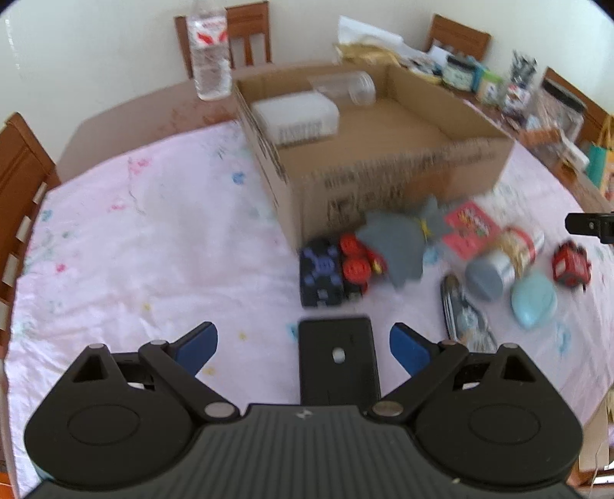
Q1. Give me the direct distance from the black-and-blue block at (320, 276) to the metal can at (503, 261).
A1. 14.0 centimeters

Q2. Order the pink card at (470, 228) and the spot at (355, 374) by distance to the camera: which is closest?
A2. The spot at (355, 374)

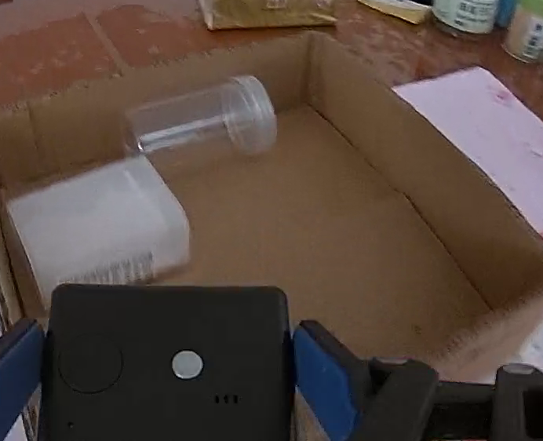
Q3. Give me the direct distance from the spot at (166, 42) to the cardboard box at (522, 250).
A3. 36.7 centimeters

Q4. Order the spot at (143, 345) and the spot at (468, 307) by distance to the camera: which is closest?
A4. The spot at (143, 345)

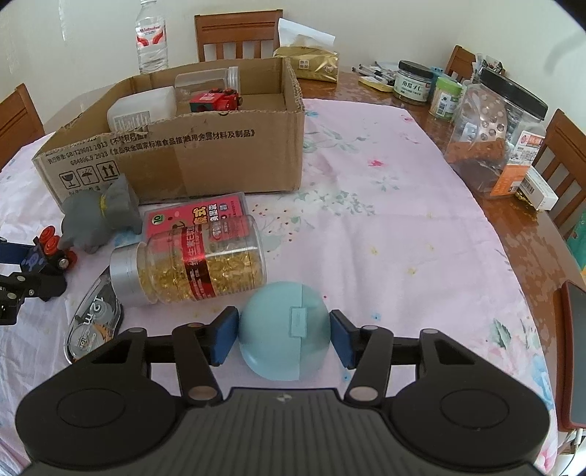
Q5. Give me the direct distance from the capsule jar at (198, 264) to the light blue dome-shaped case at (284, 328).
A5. 5.7 centimeters

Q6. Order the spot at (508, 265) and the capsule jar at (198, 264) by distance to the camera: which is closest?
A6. The capsule jar at (198, 264)

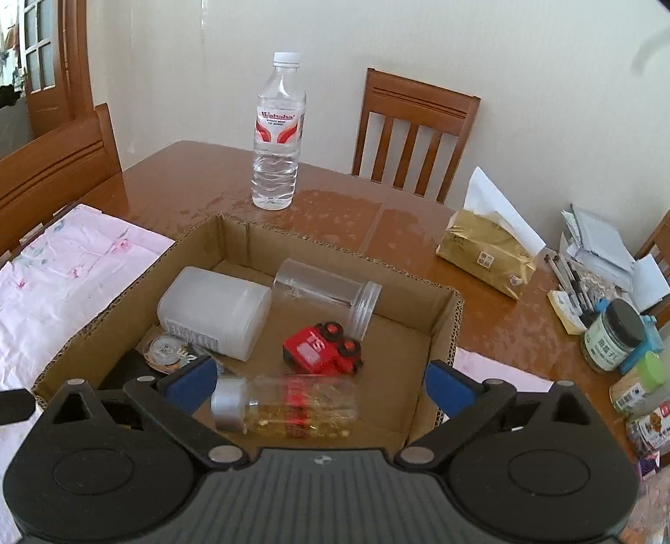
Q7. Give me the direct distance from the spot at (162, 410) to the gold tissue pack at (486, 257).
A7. 39.5 centimeters

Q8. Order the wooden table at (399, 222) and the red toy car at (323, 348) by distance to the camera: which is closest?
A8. The red toy car

